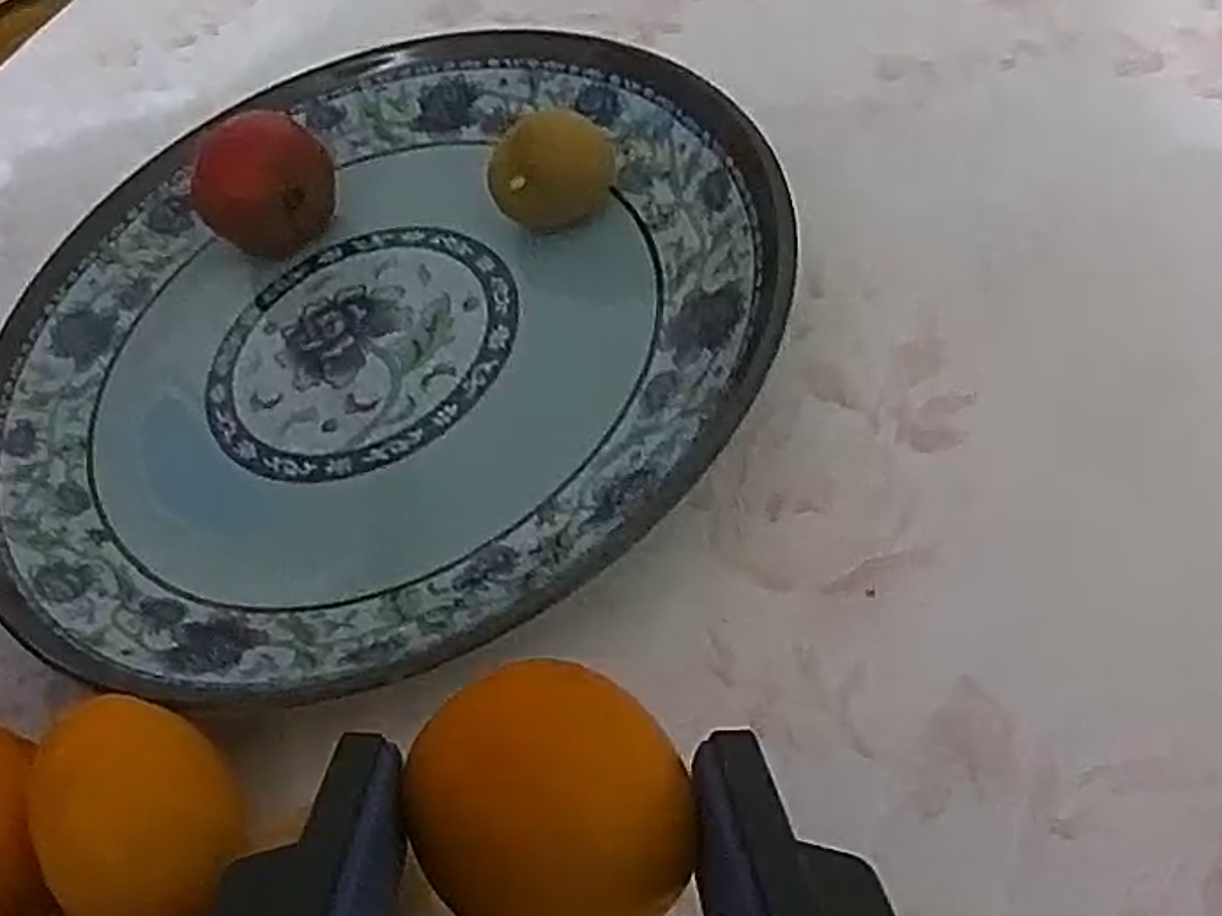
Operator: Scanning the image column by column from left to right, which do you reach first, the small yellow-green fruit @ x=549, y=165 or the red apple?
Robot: The red apple.
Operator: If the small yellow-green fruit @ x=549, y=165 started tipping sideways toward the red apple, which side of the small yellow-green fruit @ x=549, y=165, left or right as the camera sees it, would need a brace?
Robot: Left.
